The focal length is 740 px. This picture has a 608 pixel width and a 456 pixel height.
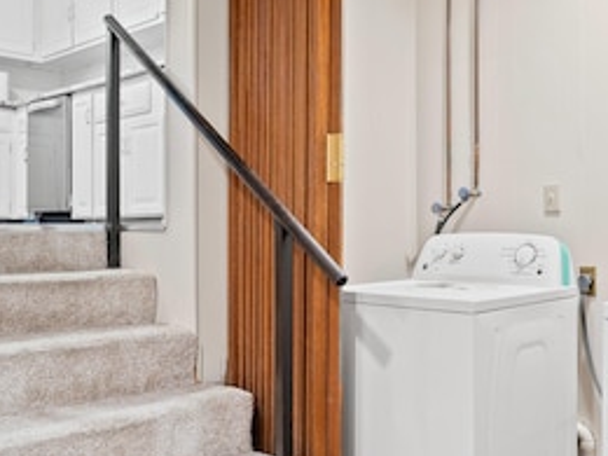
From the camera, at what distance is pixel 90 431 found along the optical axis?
2181 millimetres

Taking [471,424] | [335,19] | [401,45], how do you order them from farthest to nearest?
1. [401,45]
2. [335,19]
3. [471,424]

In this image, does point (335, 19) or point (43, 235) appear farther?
point (43, 235)

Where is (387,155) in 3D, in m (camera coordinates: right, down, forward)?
(0.33, -0.28, 2.89)

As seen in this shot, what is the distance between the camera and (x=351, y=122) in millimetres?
2748

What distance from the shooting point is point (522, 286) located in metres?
2.49

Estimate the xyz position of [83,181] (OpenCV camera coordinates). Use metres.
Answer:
(-1.32, -0.28, 4.85)

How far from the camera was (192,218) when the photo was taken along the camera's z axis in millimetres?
2859

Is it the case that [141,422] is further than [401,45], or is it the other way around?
[401,45]

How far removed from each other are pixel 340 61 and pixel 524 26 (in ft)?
2.57

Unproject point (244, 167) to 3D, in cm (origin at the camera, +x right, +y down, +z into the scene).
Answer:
(-18, -19, 243)

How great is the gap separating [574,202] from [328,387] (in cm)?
110

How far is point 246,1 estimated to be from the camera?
2839 millimetres

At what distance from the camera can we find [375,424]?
2.38m

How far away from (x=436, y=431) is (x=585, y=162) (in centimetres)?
113

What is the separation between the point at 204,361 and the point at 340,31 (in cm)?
128

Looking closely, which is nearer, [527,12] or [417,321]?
[417,321]

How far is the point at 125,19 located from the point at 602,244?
3.15 m

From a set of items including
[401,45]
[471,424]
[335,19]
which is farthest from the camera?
[401,45]

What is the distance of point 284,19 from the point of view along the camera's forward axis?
2660 millimetres

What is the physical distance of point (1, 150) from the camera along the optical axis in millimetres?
5247

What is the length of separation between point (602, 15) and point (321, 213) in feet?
4.01

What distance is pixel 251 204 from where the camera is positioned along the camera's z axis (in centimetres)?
275
